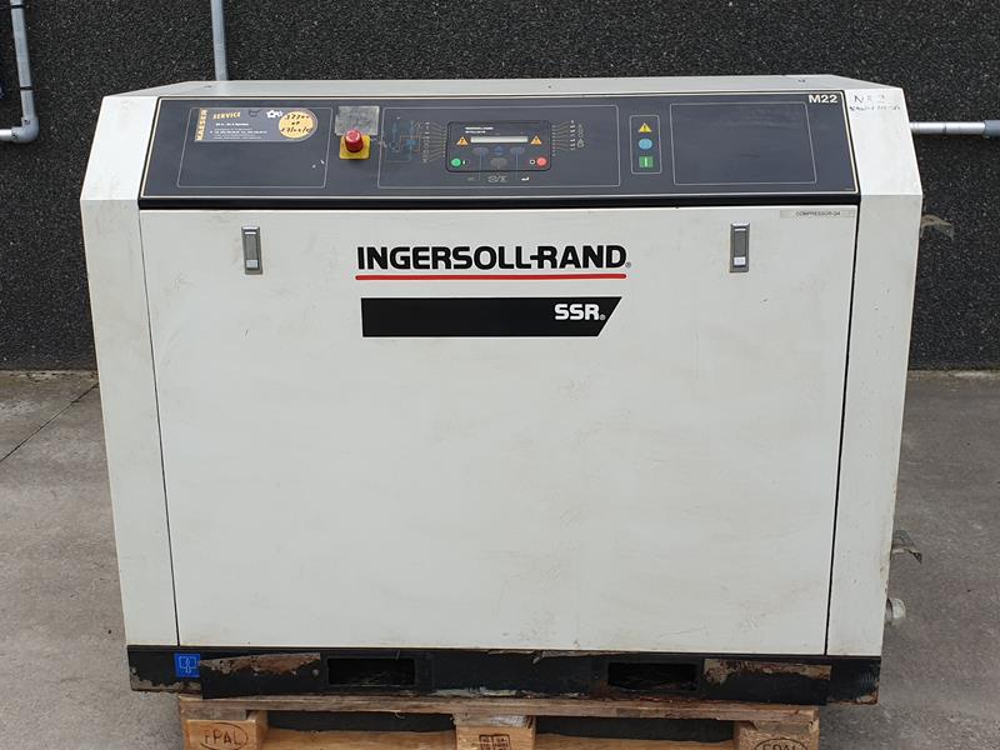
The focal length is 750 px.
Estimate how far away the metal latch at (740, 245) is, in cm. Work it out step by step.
Opposite edges: (740, 224), (739, 272)
Actual size: about 8.1 cm
Apparent size = sqrt((740 - 739)^2 + (272 - 224)^2) = 48 px
Distance from the camera = focal length * actual size / apparent size = 750 * 8.1 / 48 = 126.6 cm
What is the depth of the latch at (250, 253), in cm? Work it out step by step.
Opposite edges: (250, 227), (253, 274)
Actual size: about 8.1 cm
Apparent size = sqrt((253 - 250)^2 + (274 - 227)^2) = 47 px
Distance from the camera = focal length * actual size / apparent size = 750 * 8.1 / 47 = 129.3 cm
